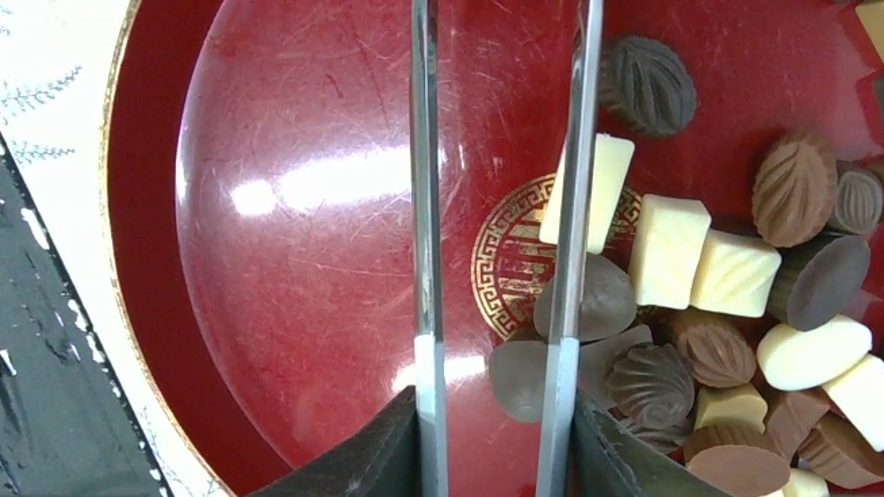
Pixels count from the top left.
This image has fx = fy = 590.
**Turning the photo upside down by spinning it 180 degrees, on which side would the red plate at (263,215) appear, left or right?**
right

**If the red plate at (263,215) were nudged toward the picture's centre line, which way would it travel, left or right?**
right

